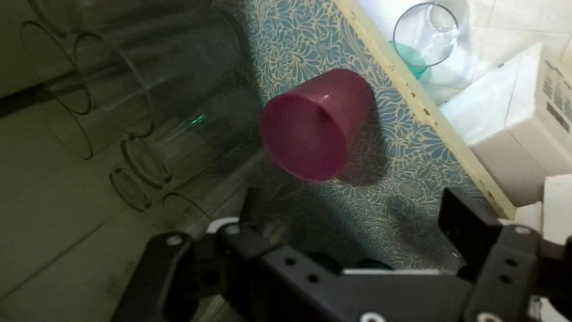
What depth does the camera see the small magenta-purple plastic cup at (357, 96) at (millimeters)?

~263 mm

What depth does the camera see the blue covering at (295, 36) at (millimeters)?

~302 mm

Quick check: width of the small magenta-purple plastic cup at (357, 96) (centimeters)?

~7.0 cm

